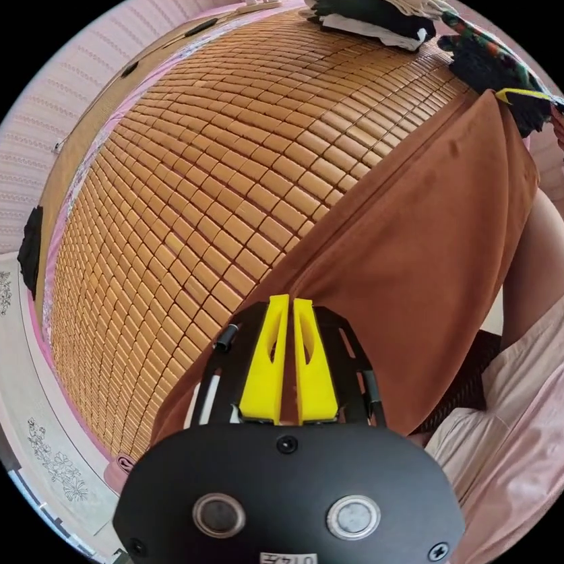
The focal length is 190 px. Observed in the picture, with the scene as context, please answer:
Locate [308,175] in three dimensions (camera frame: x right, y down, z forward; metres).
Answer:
(0.033, -0.139, 0.224)

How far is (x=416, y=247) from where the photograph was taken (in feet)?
0.629

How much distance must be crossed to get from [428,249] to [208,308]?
0.974ft

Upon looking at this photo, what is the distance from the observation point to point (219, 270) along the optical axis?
0.249 metres

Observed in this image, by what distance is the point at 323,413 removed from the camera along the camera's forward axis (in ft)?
0.184

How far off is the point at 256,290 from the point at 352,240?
0.130m

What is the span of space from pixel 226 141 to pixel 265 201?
0.136 meters

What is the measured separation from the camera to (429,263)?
184 mm

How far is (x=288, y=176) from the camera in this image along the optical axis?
0.230m

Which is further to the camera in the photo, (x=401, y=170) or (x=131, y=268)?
(x=131, y=268)

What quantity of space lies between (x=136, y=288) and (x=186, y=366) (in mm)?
162

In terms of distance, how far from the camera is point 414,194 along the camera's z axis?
18.9 cm

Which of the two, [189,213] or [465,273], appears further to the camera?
[189,213]

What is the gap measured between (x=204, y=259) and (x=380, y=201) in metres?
0.240

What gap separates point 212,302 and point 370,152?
297 mm

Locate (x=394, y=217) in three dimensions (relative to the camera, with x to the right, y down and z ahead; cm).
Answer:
(13.3, -7.9, 19.6)

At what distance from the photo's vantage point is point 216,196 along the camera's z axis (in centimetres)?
25.1

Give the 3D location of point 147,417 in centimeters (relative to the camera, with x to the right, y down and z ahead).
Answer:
(-28.9, 27.3, 27.5)

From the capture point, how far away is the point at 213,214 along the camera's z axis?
0.251 metres

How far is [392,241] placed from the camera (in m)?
0.199

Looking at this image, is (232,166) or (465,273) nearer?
(465,273)
